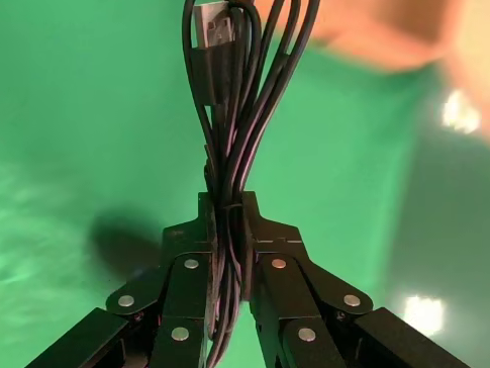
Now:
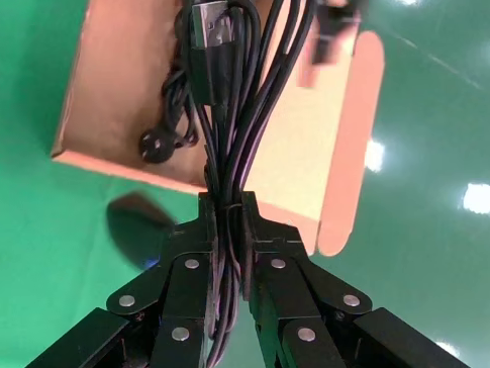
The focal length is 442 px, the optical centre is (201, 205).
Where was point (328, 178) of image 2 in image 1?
out of view
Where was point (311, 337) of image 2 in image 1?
on the gripper
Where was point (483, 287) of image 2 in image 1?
out of view
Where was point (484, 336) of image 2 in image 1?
out of view
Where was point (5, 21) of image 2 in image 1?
out of view
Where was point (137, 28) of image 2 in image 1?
out of view
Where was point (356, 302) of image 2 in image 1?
on the gripper
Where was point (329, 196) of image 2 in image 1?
out of view
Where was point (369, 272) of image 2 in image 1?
out of view
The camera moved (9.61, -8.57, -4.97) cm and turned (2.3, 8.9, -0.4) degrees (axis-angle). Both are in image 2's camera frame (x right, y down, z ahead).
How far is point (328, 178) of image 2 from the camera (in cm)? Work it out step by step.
Match in image 1: out of view, so can't triangulate
Depth by eye ≈ 57.3 cm
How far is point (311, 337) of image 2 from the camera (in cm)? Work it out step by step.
Match in image 1: it moves with the camera, so can't triangulate
Depth by eye ≈ 9.0 cm
